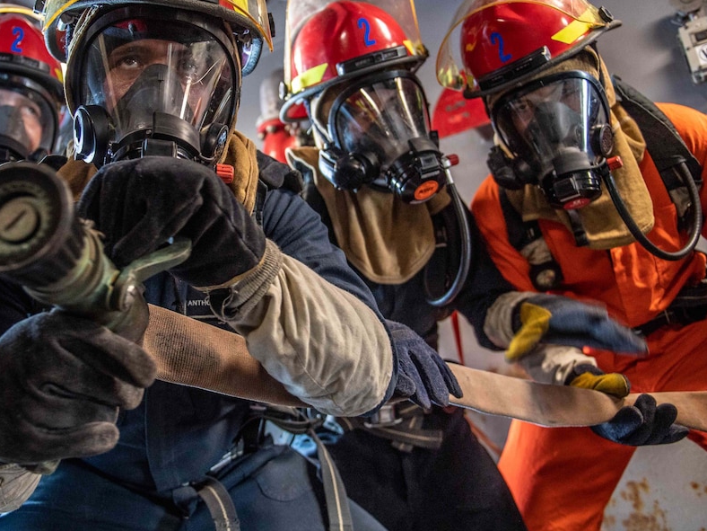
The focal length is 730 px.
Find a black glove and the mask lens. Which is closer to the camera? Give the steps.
Black glove: pixel (51, 391), depth: about 57.5 cm
Mask lens: pixel (159, 75), depth: about 87.2 cm
Depths: 57.5 < 87.2
Closer to the camera: black glove
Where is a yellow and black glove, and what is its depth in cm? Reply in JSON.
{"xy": [566, 326], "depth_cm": 113.6}
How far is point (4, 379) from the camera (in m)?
0.58
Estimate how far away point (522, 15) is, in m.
1.32
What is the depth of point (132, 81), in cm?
88.3
